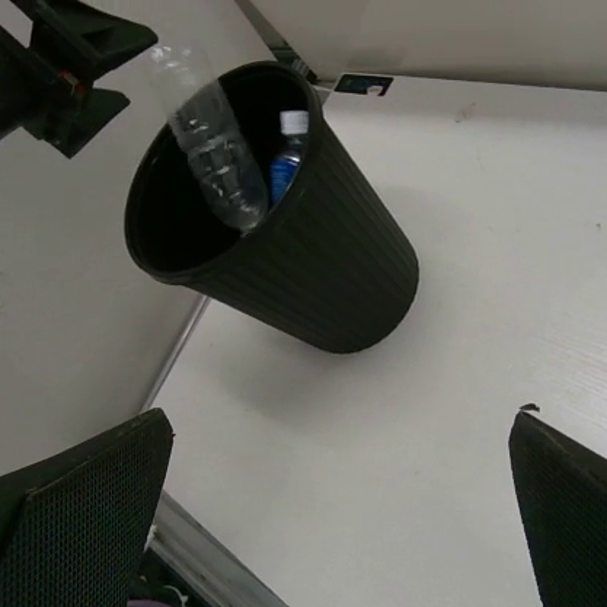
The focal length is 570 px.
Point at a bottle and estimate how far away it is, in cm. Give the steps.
Location: (198, 112)
Edge pixels: (182, 149), (236, 123)
Span in the image = √((236 - 182)² + (149 - 123)²) = 60 px
True span ≈ 6.1 cm
Distance = focal length × true span / span in the image = 570 × 6.1 / 60 = 58.0 cm
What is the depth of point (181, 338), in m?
0.94
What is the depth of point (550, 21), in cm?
62.8
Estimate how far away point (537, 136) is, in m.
0.69
